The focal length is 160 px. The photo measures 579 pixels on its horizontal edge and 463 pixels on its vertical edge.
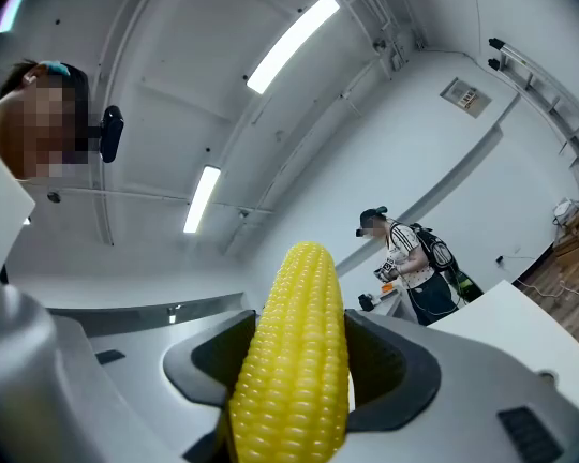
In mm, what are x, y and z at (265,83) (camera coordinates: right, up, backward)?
(-243, 1378, -1191)

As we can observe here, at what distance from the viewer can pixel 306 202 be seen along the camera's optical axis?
8.588ft

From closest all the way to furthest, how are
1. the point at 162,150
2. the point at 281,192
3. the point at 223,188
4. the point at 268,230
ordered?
1. the point at 162,150
2. the point at 223,188
3. the point at 281,192
4. the point at 268,230

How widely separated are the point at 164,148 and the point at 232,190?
123.2 centimetres

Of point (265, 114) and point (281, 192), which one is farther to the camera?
point (281, 192)

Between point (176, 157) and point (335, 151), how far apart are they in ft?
7.535

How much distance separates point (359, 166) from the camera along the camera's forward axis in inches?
78.14

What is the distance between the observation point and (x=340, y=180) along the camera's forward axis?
2189 mm

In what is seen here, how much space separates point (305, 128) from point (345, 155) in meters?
0.710

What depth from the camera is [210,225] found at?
122.33 inches

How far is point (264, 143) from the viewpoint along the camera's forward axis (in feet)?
7.290

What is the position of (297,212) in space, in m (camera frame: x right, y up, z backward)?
(0.136, 0.319, -2.737)

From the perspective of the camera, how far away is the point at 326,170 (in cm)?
235.1

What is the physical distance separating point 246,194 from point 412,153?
2.643 metres

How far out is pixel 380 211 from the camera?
1.205 m

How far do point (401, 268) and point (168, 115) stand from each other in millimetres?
2816

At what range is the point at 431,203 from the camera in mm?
1447

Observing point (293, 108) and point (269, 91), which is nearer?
point (269, 91)

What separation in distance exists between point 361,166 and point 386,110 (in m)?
0.883

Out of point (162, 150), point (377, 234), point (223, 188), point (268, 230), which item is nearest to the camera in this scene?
point (377, 234)

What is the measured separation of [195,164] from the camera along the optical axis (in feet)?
6.998

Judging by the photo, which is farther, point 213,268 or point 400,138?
point 213,268

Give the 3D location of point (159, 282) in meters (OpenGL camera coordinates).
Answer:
(-2.471, -0.958, -2.564)
